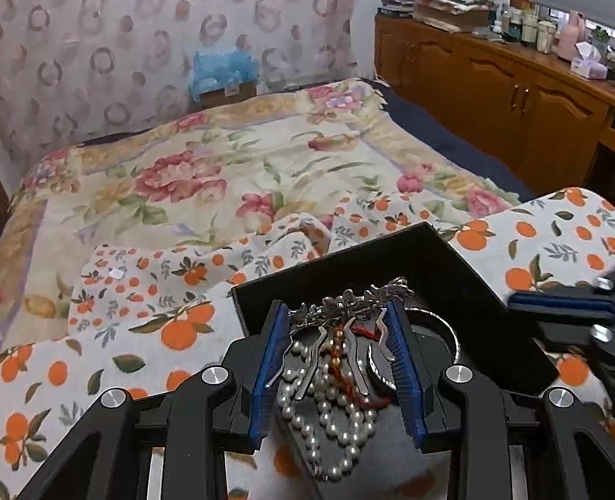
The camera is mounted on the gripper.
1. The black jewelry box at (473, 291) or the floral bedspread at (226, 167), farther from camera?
floral bedspread
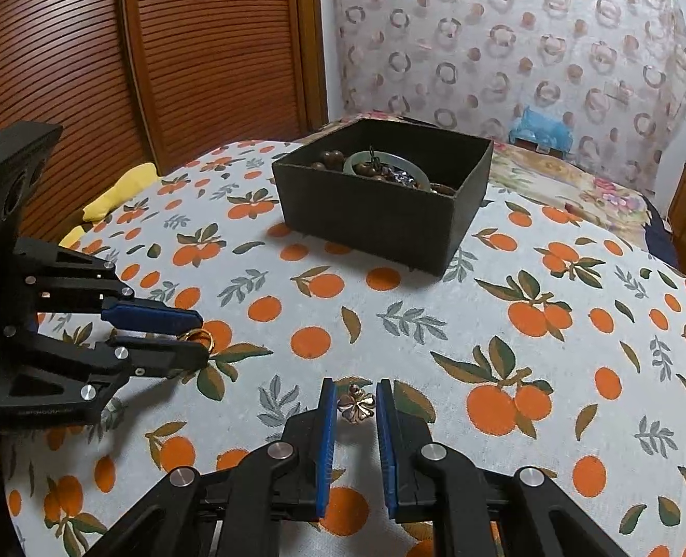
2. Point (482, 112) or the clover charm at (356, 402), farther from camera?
point (482, 112)
